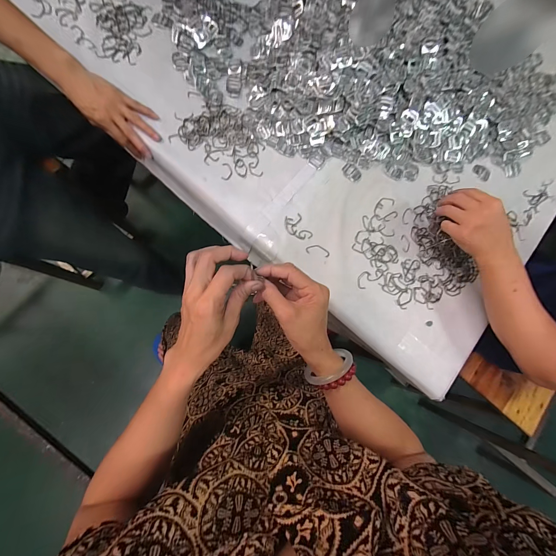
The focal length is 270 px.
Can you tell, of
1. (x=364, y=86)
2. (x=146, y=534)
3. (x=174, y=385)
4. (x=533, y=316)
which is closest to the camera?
(x=146, y=534)

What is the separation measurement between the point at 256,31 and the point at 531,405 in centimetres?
109.0

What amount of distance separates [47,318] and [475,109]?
1.568 metres

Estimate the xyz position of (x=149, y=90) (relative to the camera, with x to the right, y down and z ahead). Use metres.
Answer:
(-0.238, -0.346, 0.489)

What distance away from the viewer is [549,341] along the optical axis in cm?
39.3

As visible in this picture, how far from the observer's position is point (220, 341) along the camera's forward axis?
0.924 ft

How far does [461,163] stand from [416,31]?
0.258 metres

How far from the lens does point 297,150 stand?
0.508m

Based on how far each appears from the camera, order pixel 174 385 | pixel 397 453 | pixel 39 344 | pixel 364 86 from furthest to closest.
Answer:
pixel 39 344, pixel 364 86, pixel 397 453, pixel 174 385

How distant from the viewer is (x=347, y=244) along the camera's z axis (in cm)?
49.9

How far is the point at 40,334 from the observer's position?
43.22 inches

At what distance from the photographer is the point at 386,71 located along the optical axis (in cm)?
48.1

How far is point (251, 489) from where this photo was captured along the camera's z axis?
0.858 ft

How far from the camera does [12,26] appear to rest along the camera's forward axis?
15.28 inches

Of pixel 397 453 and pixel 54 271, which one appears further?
pixel 54 271

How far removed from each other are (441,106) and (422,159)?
0.102 metres

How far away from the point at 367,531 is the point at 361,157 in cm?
54.5

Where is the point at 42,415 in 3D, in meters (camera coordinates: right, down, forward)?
(-0.890, 0.518, 1.001)

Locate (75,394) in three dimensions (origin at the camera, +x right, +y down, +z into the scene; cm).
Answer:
(-81.2, 46.7, 106.5)

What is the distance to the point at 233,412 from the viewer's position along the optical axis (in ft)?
1.275

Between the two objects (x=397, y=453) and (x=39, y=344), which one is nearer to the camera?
(x=397, y=453)

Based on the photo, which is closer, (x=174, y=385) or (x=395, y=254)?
(x=174, y=385)

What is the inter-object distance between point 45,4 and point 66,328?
1.075m
